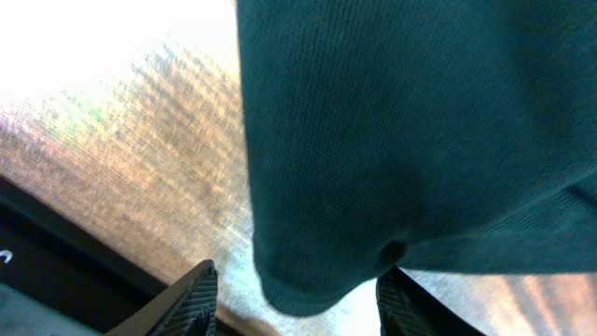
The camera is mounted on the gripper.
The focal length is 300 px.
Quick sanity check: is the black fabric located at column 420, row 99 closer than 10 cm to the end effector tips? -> Yes.
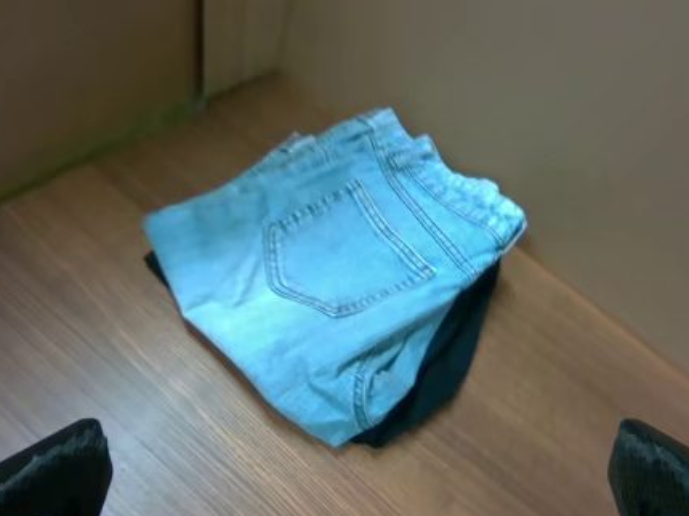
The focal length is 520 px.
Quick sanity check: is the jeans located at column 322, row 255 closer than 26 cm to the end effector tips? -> No.
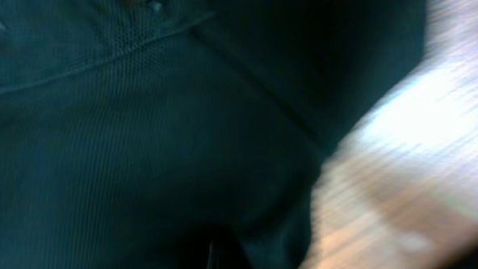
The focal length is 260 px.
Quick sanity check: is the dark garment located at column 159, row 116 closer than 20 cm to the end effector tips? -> Yes.
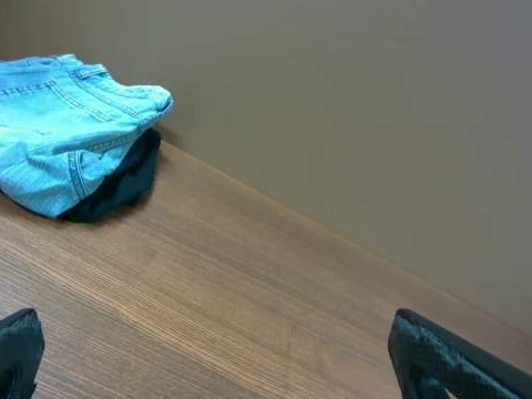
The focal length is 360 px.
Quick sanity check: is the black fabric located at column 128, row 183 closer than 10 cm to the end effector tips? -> No.
